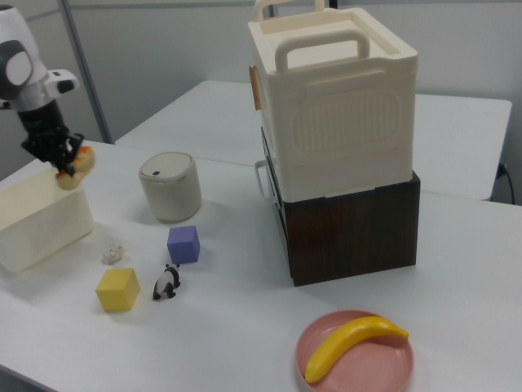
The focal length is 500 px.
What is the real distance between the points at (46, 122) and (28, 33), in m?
0.163
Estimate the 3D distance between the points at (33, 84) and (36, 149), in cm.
17.3
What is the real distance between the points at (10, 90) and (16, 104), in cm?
10.7
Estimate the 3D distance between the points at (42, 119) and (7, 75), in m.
0.153
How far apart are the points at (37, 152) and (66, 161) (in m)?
0.060
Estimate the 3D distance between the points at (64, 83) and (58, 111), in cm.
6.0
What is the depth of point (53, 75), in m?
0.940
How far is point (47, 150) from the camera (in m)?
1.008
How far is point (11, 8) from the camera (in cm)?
83.7
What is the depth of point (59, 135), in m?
0.985
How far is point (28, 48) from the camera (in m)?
0.870
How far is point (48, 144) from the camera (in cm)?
100.5
